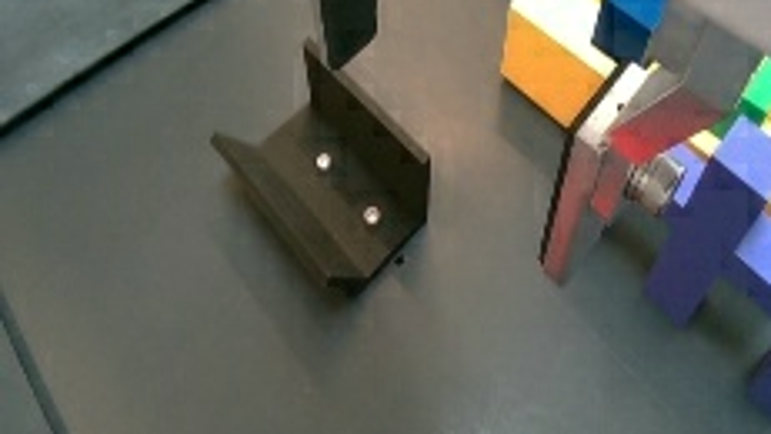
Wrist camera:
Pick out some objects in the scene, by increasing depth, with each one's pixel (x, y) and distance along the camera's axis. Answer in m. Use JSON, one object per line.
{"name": "blue block", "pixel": [692, 165], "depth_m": 0.294}
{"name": "yellow block", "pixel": [705, 141], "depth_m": 0.320}
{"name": "green block", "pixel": [722, 128], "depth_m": 0.321}
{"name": "black metal bracket", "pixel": [345, 188], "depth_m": 0.365}

